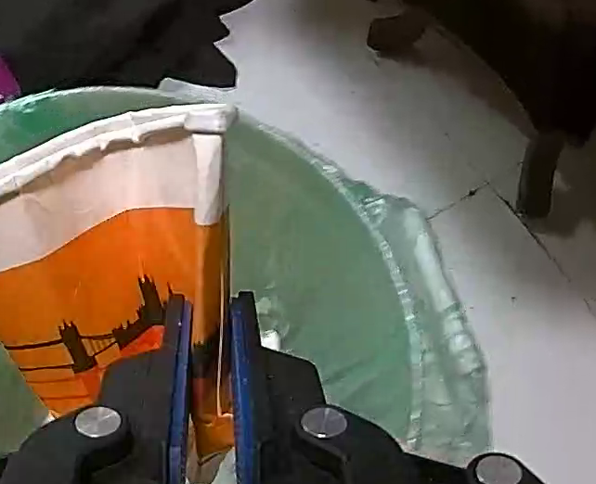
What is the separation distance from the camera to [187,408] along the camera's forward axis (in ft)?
0.281

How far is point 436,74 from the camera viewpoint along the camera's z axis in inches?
47.46

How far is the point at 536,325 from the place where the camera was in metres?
0.921

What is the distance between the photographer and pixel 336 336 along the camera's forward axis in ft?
0.704

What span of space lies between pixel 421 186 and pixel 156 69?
635 millimetres

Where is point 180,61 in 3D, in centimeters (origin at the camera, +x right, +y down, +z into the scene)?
(-26.3, -40.9, 123.2)

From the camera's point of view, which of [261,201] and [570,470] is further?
[570,470]

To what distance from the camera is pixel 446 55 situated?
1.233 meters

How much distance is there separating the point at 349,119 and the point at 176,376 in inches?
43.70

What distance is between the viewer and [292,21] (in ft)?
4.341

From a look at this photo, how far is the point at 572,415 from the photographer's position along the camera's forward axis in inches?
33.10

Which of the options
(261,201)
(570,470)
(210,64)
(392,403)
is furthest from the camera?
(210,64)

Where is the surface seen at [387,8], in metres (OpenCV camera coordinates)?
(0.235, -0.567, 1.321)

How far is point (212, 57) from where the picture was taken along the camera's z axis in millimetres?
1243

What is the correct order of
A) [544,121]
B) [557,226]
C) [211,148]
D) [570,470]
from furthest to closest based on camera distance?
[557,226], [544,121], [570,470], [211,148]

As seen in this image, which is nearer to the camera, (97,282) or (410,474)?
(410,474)

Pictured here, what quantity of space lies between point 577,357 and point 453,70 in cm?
67.6

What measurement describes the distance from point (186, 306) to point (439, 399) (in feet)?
0.348

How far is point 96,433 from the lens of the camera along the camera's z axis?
7.1cm

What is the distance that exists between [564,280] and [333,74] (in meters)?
0.658

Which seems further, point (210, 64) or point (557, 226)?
point (210, 64)

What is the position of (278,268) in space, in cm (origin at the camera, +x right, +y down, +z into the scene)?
(-0.8, 1.1, 24.3)

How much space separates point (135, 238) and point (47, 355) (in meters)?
0.036
